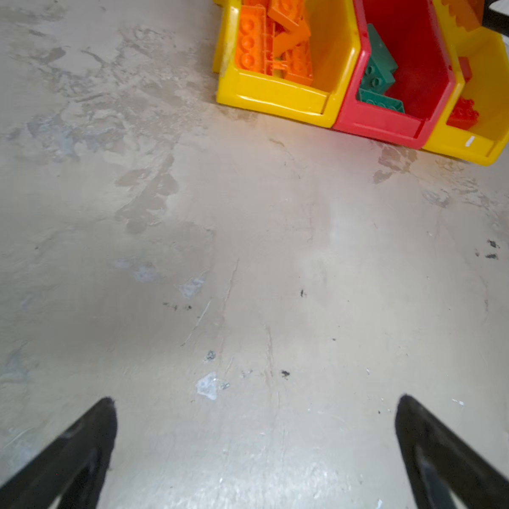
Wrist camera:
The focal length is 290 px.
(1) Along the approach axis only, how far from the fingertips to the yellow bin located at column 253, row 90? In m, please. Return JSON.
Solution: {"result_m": 0.224}
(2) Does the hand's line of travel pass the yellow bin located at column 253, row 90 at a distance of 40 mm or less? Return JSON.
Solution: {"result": false}
